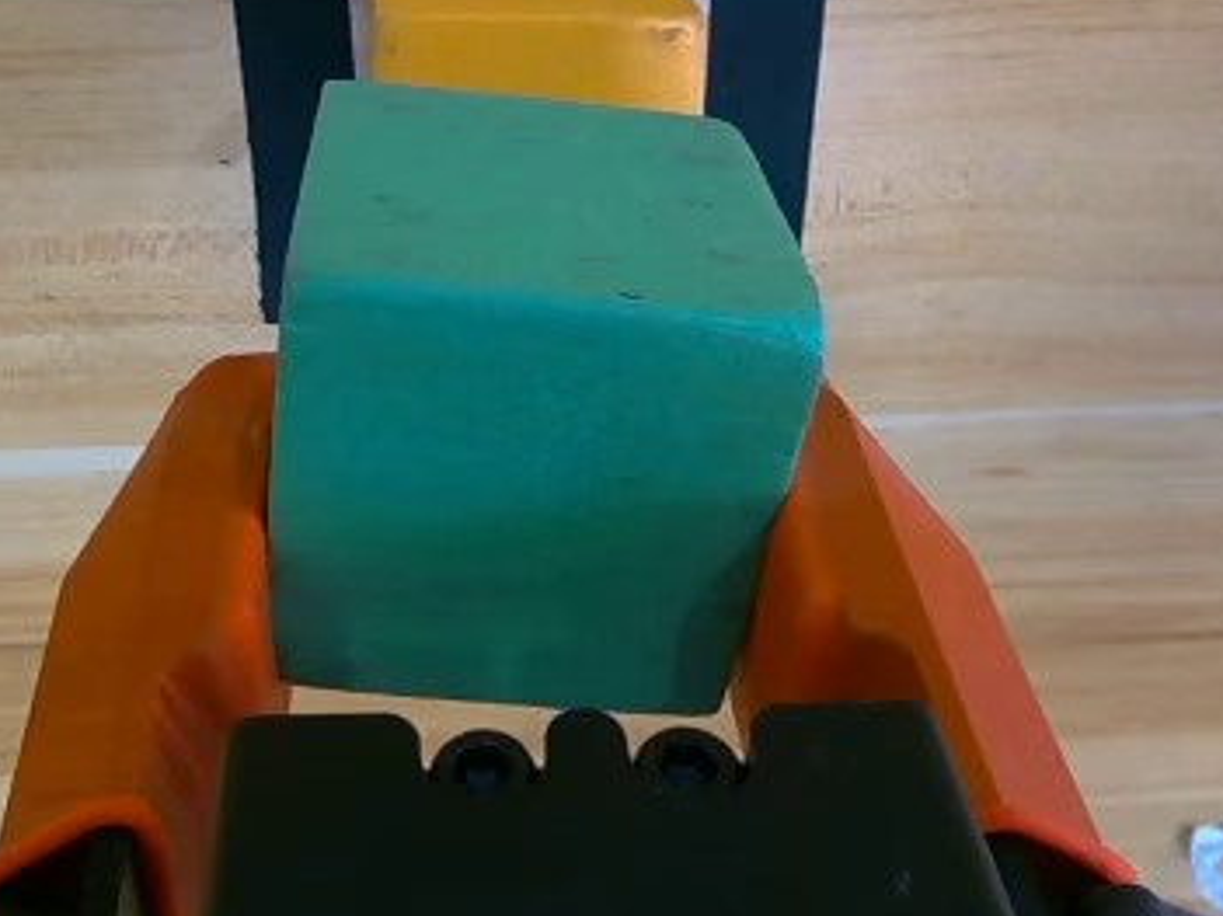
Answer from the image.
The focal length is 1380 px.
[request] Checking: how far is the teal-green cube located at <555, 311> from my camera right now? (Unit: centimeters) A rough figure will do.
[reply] roughly 10cm
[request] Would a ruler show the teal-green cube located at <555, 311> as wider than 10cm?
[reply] no
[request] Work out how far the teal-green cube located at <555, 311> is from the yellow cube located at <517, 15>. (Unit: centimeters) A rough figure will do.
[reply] roughly 6cm
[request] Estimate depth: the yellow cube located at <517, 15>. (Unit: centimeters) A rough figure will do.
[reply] roughly 16cm
